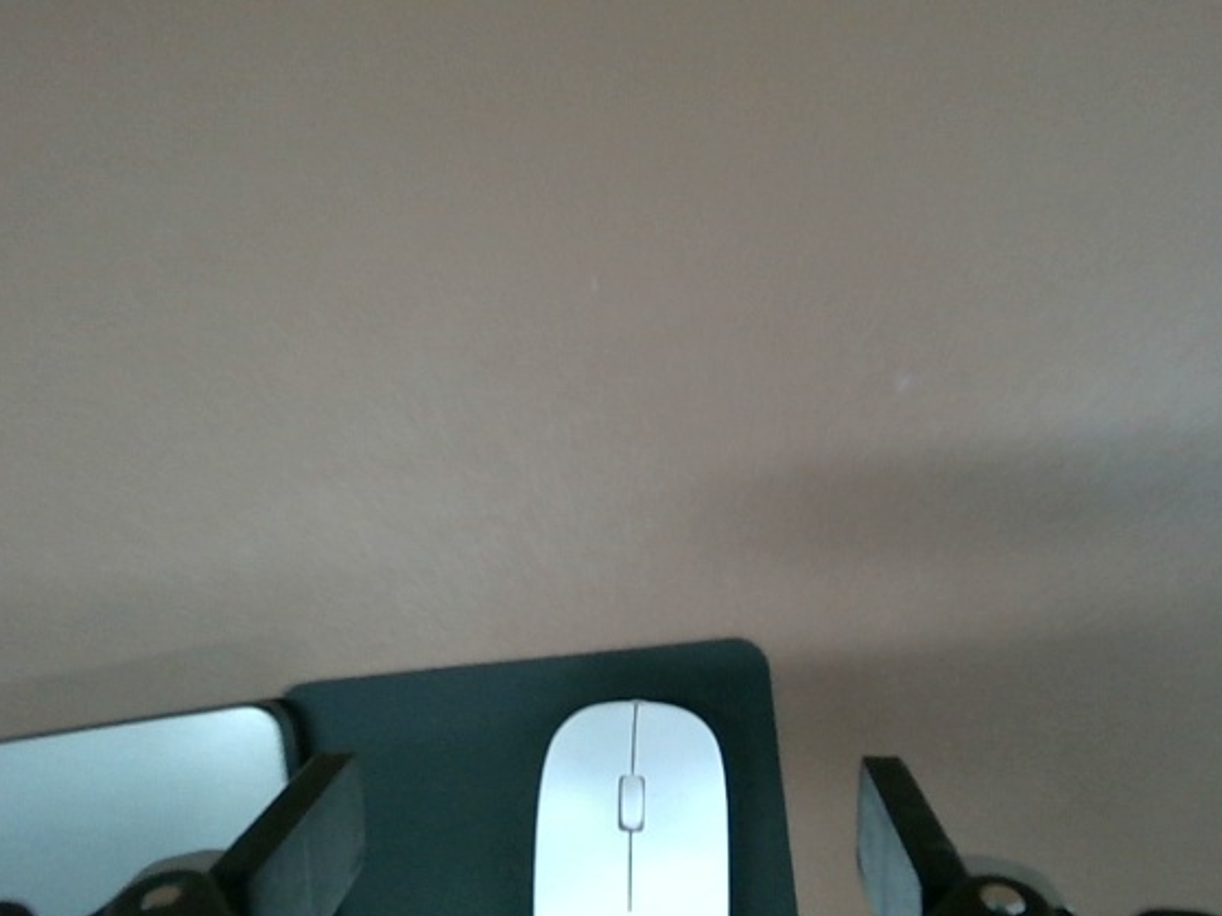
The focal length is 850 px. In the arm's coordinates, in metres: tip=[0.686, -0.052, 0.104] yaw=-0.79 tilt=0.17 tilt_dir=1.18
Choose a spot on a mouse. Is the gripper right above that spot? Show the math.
Mouse: pixel (635, 790)
Going straight down, the gripper lands at: (651, 707)
Error right in the picture ≈ -0.006 m
Error up in the picture ≈ -0.025 m
Picture right, in the arm's axes = (cos(yaw), sin(yaw)) = (cos(-0.79), sin(-0.79)) = (0.704, -0.710)
Picture up, in the arm's axes = (-sin(yaw), cos(yaw)) = (0.710, 0.704)
Move = error right × picture right + error up × picture up = -0.006 × (0.704, -0.710) + (-0.025) × (0.710, 0.704) = (-0.022, -0.013) m
Target = tip + move = (0.686, -0.052) + (-0.022, -0.013) = (0.664, -0.065) m
Distance to move = √((-0.022)² + (-0.013)²) = 0.026 m
Lined up (within 0.02 m)? 0.026 ≥ 0.02, so no
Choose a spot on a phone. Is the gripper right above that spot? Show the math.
Phone: pixel (66, 814)
Going straight down, the gripper lands at: (651, 707)
Error right in the picture ≈ -0.189 m
Error up in the picture ≈ -0.033 m
Picture right, in the arm's axes = (cos(yaw), sin(yaw)) = (cos(-0.79), sin(-0.79)) = (0.704, -0.710)
Picture up, in the arm's axes = (-sin(yaw), cos(yaw)) = (0.710, 0.704)
Move = error right × picture right + error up × picture up = -0.189 × (0.704, -0.710) + (-0.033) × (0.710, 0.704) = (-0.156, 0.111) m
Target = tip + move = (0.686, -0.052) + (-0.156, 0.111) = (0.530, 0.059) m
Distance to move = √((-0.156)² + 0.111²) = 0.191 m
Lined up (within 0.02 m)? 0.191 ≥ 0.02, so no
